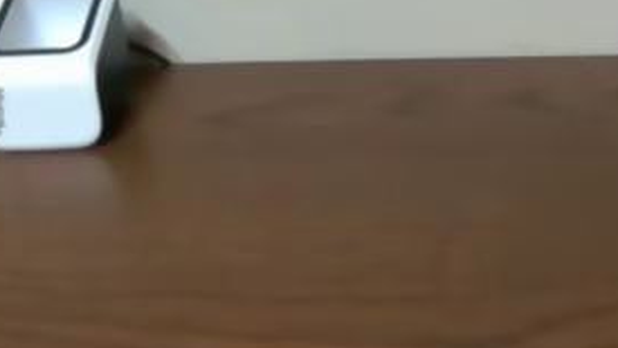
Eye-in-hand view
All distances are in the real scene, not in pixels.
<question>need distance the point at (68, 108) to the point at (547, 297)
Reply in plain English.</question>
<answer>Roughly 33.3 cm in a straight line.</answer>
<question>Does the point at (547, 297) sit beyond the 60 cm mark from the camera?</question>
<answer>No.</answer>
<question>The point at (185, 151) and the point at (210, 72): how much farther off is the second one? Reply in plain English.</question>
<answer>The point at (210, 72) is 11.1 cm farther back.</answer>
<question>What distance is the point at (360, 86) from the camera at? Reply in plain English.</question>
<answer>About 57.1 cm.</answer>
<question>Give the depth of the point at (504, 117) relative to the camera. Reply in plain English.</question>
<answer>Approximately 51.0 cm.</answer>
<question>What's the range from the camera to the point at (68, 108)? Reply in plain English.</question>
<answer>The camera is 50.2 cm from the point at (68, 108).</answer>
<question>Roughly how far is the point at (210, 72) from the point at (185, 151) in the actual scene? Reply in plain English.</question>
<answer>Straight line: 13.1 cm.</answer>
